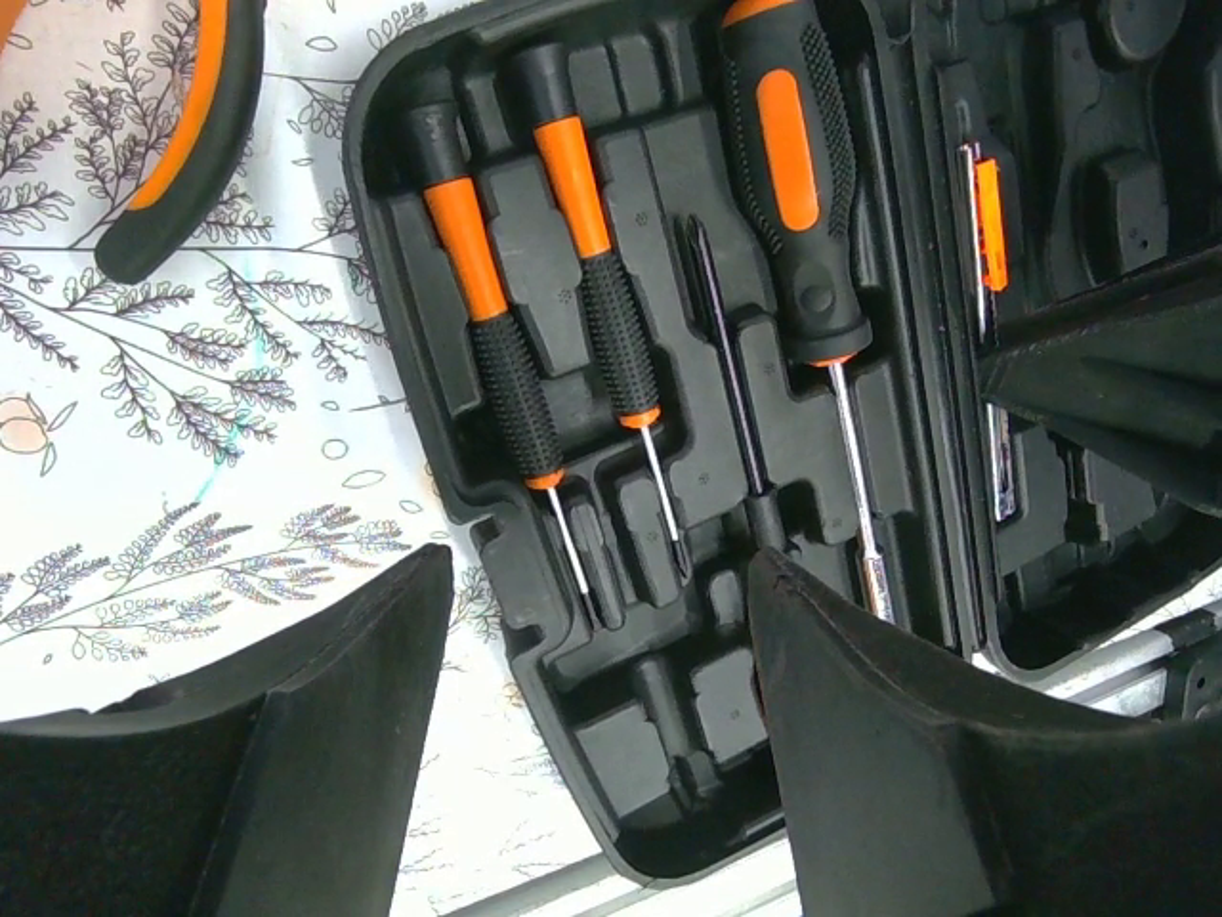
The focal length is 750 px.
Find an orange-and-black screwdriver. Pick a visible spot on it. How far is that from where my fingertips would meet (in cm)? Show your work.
Where the fingertips would meet: pixel (596, 561), depth ≈ 14.9 cm
Orange-and-black screwdriver: pixel (430, 119), depth ≈ 16.1 cm
Forward = object depth − fingertip depth = 16.1 − 14.9 = 1.2 cm
Right of the fingertips ≈ -3.7 cm
Down from the fingertips ≈ -9.5 cm
Total distance = √(forward² + right² + down²) = √(1.2² + (-3.7)² + (-9.5)²) = 10.3 cm
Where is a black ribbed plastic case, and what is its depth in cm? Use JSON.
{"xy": [642, 705], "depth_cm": 22.6}
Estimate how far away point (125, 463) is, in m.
0.181
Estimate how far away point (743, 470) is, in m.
0.217
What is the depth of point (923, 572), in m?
0.252
